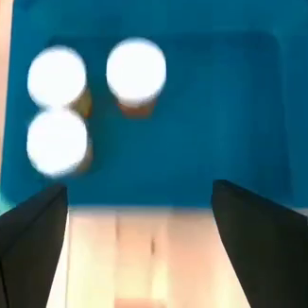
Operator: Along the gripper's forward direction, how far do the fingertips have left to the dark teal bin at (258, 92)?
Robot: 0.200 metres.
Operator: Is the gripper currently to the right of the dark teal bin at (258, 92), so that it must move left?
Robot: nope
